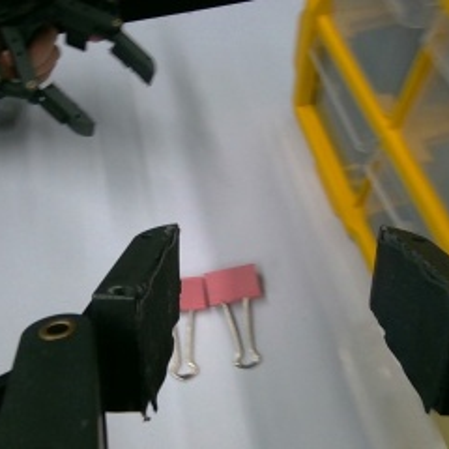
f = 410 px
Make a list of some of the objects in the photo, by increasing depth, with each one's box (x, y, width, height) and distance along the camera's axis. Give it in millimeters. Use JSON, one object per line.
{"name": "clear plastic bin", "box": [333, 0, 92, 110], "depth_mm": 246}
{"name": "clear plastic bin", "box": [365, 153, 65, 85], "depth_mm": 260}
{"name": "clear plastic bin", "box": [311, 45, 67, 146], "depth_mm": 286}
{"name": "pink binder clip", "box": [168, 277, 40, 105], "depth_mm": 317}
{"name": "pink binder clip", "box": [204, 264, 58, 105], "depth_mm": 318}

